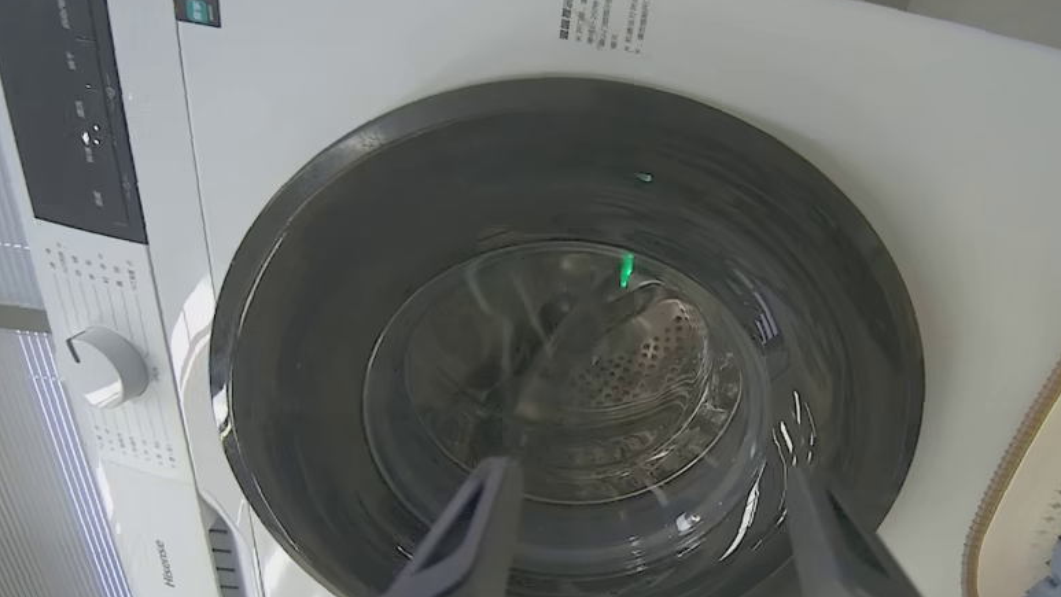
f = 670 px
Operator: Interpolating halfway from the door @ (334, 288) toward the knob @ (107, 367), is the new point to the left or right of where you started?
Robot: left
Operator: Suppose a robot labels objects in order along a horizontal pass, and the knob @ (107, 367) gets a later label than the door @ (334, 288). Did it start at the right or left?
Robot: right
